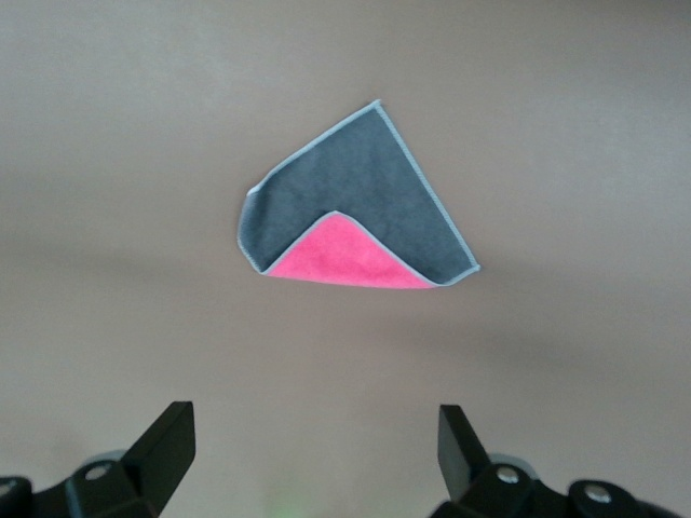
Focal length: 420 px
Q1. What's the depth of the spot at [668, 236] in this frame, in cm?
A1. 50.4 cm

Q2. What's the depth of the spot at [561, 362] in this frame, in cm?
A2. 55.5 cm

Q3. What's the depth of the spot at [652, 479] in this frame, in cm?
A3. 59.5 cm

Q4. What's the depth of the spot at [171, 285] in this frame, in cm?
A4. 54.1 cm

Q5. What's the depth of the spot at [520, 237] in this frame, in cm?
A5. 51.4 cm

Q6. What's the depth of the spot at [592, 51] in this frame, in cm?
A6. 45.5 cm

